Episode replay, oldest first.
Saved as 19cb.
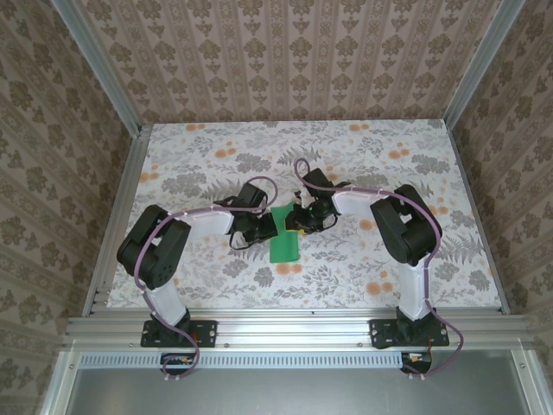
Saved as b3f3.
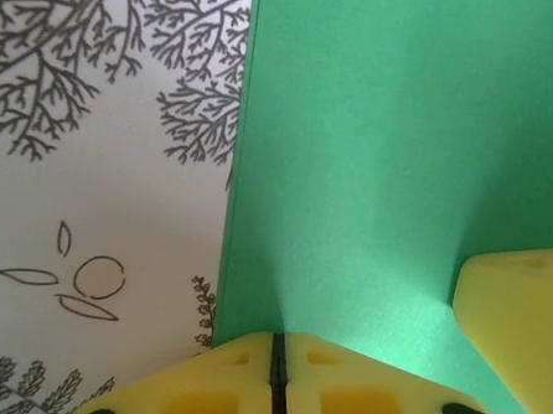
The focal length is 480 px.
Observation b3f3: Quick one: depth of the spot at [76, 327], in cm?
7.3 cm
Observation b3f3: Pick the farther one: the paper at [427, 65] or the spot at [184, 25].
The paper at [427, 65]
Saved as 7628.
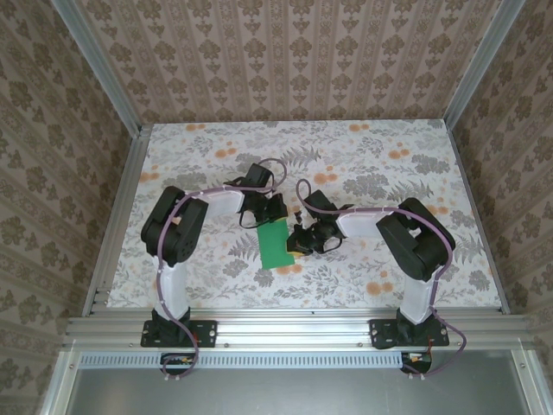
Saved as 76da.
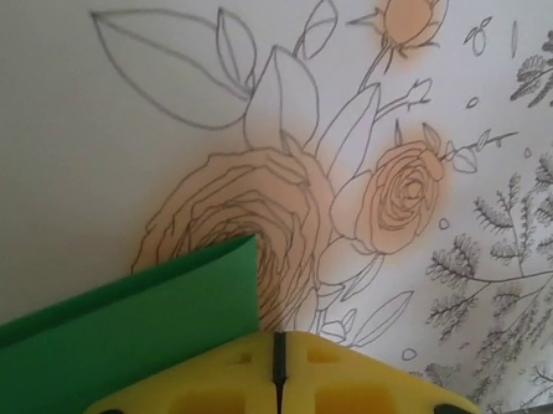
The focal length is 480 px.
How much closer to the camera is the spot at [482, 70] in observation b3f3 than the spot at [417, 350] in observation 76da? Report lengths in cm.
4.4 cm
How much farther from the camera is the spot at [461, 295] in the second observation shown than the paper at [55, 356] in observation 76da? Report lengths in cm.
3.5 cm
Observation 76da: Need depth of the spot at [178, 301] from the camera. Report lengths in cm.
7.7 cm
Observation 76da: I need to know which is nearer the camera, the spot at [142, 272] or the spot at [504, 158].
The spot at [142, 272]
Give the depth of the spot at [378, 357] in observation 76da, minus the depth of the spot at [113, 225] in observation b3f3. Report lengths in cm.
5.2 cm
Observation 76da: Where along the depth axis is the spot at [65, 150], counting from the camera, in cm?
6.0 cm
